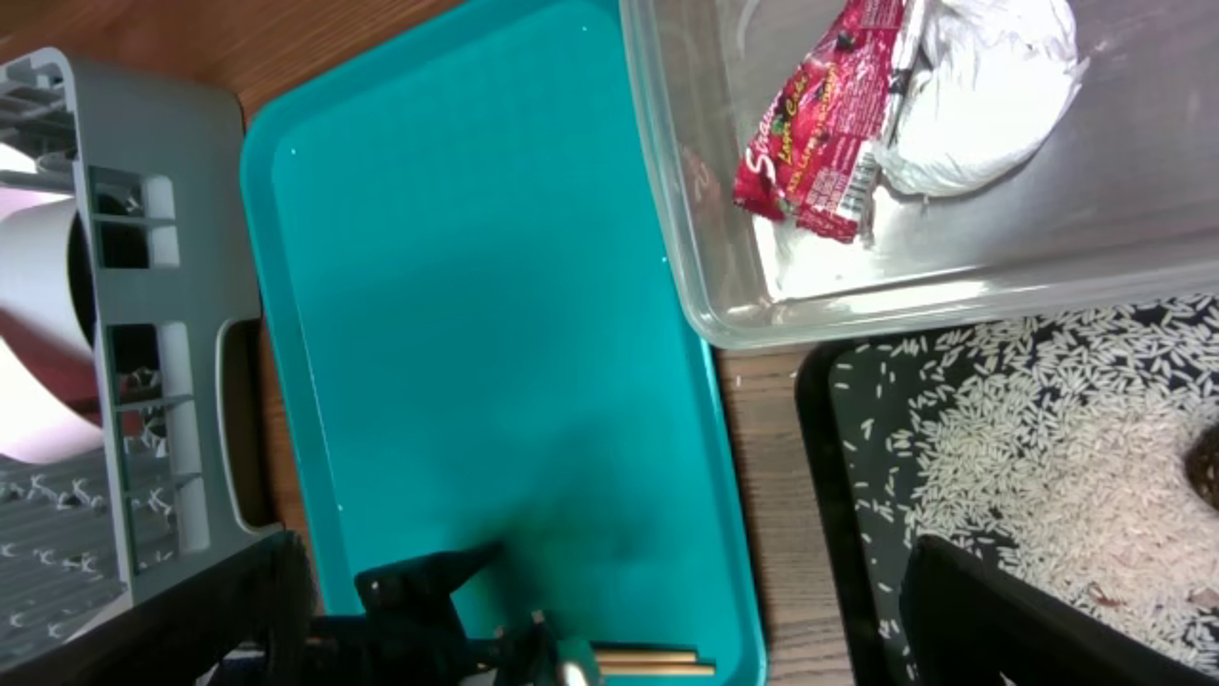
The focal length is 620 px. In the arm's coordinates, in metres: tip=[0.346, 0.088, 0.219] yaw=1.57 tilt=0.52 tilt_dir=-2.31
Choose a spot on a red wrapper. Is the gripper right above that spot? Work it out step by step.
Red wrapper: pixel (806, 172)
Spot straight below the gripper: (786, 375)
Error right in the picture ≈ 0.009 m
Error up in the picture ≈ 0.094 m
Picture right, in the arm's axes = (cos(yaw), sin(yaw)) = (cos(1.57), sin(1.57)) = (0.001, 1.000)
Picture up, in the arm's axes = (-sin(yaw), cos(yaw)) = (-1.000, 0.001)
Move = error right · picture right + error up · picture up = 0.009 · (0.001, 1.000) + 0.094 · (-1.000, 0.001) = (-0.094, 0.009) m
Goal = tip + move = (0.346, 0.088) + (-0.094, 0.009) = (0.252, 0.097) m
Length of the move = √((-0.094)² + 0.009²) = 0.094 m
Lined up (within 0.02 m)? 0.094 ≥ 0.02, so no
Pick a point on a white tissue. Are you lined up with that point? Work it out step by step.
White tissue: pixel (997, 88)
Spot straight below the gripper: (786, 375)
Error right in the picture ≈ 0.077 m
Error up in the picture ≈ 0.115 m
Picture right, in the arm's axes = (cos(yaw), sin(yaw)) = (cos(1.57), sin(1.57)) = (0.001, 1.000)
Picture up, in the arm's axes = (-sin(yaw), cos(yaw)) = (-1.000, 0.001)
Move = error right · picture right + error up · picture up = 0.077 · (0.001, 1.000) + 0.115 · (-1.000, 0.001) = (-0.115, 0.077) m
Goal = tip + move = (0.346, 0.088) + (-0.115, 0.077) = (0.231, 0.165) m
Length of the move = √((-0.115)² + 0.077²) = 0.138 m
Lined up (within 0.02 m)? 0.138 ≥ 0.02, so no
